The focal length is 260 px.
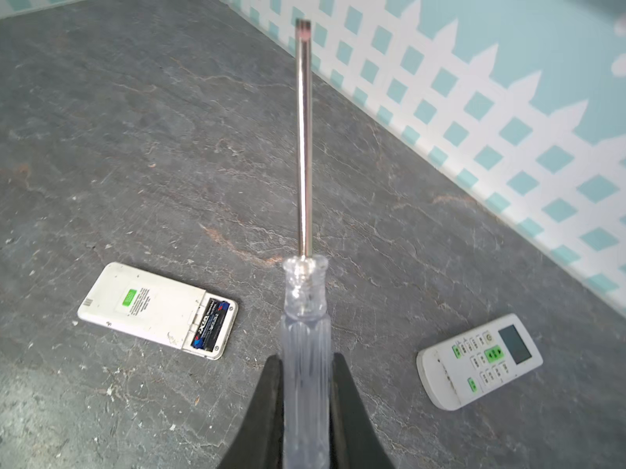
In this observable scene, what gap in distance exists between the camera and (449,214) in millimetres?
402

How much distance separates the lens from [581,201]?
0.373 m

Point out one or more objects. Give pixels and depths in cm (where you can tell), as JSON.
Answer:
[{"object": "remote control", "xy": [157, 311], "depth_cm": 25.6}, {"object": "batteries", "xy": [211, 324], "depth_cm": 26.4}, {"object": "clear screwdriver", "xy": [305, 317]}]

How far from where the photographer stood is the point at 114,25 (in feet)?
1.464

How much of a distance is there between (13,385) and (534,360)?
516 millimetres

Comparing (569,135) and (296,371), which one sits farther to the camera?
(569,135)

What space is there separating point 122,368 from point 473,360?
35.4 centimetres

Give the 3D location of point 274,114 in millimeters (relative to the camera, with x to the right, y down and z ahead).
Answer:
(-64, -185, 424)

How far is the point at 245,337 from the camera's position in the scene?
0.278 metres

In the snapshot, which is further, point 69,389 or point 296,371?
point 69,389

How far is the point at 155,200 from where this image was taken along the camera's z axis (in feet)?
1.054

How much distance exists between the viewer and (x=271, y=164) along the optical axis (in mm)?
379

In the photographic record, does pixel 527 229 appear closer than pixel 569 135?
No

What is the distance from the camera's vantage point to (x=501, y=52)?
336mm

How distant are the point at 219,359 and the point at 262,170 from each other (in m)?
0.230

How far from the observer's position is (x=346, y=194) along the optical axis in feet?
1.250

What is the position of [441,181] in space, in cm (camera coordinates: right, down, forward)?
(20.6, -8.1, 42.8)

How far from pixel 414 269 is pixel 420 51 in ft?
1.010
